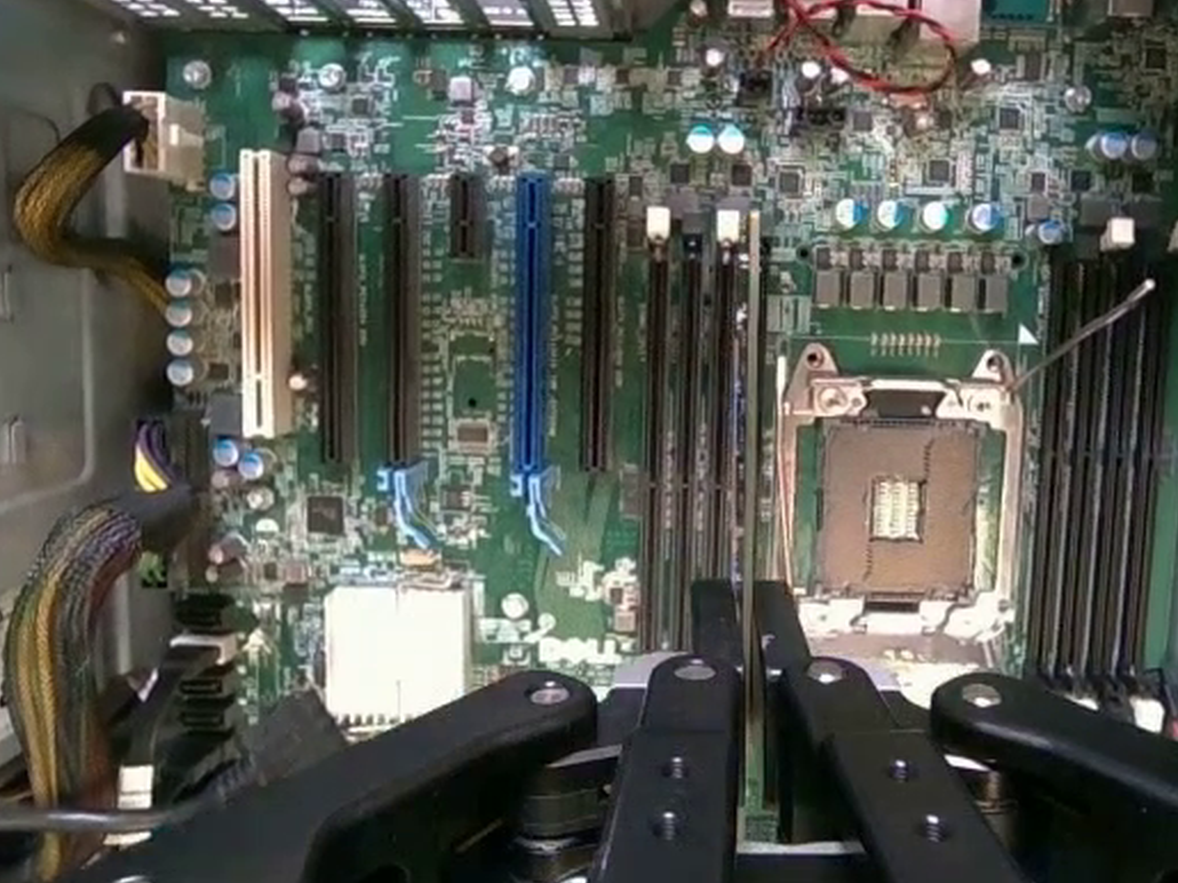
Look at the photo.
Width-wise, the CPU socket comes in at 7.7 centimetres.
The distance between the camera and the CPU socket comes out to 28.4 centimetres.
